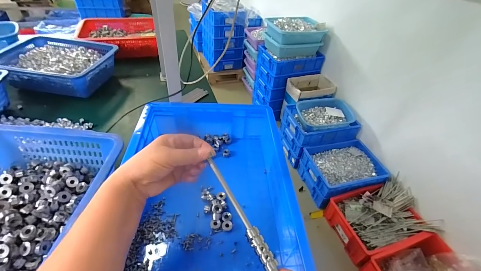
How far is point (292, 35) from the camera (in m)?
1.601
